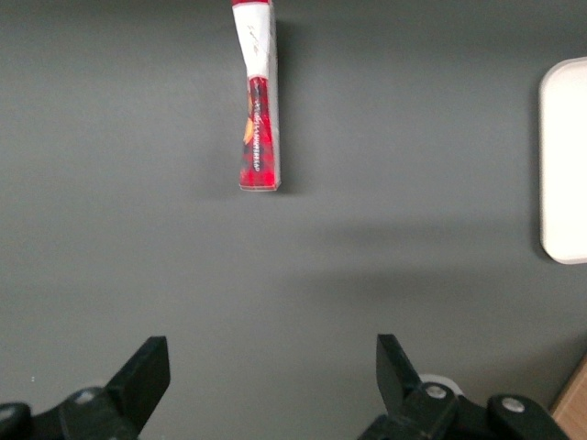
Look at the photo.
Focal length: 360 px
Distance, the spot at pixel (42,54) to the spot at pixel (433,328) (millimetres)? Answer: Approximately 673 mm.
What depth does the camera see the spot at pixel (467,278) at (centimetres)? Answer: It's 51.0 cm away.
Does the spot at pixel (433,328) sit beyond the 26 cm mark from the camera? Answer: Yep
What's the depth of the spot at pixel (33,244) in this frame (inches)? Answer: Maybe 21.0 in.
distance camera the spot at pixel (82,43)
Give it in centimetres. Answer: 47.7 cm or so.
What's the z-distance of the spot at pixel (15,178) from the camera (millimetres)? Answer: 515 mm from the camera.
